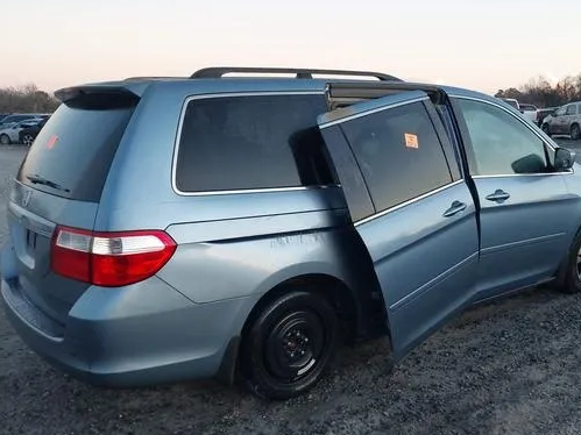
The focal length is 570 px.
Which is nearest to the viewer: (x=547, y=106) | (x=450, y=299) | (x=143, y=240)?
(x=143, y=240)

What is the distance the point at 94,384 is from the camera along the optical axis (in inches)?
109

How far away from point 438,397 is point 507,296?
145cm

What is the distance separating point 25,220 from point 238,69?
1.52 meters

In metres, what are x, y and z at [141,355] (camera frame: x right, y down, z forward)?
(-0.72, 0.67, 2.77)

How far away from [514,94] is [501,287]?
76.6 metres

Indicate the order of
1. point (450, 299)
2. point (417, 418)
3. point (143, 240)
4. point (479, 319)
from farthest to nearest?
point (479, 319)
point (450, 299)
point (417, 418)
point (143, 240)

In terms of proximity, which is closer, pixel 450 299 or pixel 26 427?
pixel 26 427

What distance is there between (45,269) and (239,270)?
100 centimetres

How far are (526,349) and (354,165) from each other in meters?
1.94

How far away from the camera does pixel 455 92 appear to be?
167 inches

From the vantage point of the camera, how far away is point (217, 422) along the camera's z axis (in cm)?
318

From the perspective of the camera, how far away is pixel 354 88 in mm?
3673

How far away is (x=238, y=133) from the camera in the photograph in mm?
3122

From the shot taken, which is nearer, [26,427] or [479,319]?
[26,427]

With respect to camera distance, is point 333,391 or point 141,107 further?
point 333,391

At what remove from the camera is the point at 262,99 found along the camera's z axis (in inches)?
128

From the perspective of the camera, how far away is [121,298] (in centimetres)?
267

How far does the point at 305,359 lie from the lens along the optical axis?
3.42 m

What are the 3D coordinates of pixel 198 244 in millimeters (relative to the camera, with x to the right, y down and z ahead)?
(-449, 134, 2792)

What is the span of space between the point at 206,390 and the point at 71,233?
4.46 feet

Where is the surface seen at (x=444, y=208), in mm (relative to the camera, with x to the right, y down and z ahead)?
(1001, -57, 3683)

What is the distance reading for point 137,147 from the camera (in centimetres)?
279
